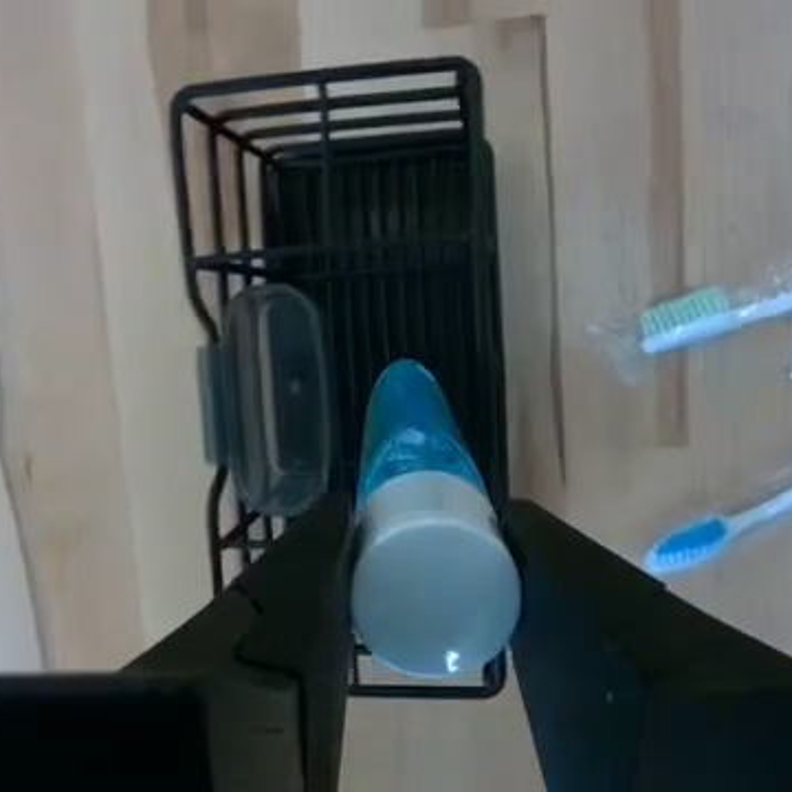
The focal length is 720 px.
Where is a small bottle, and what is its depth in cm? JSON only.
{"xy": [434, 590], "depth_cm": 8.5}
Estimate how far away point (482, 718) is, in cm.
29.0
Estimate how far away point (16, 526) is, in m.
0.303
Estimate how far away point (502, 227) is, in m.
0.259
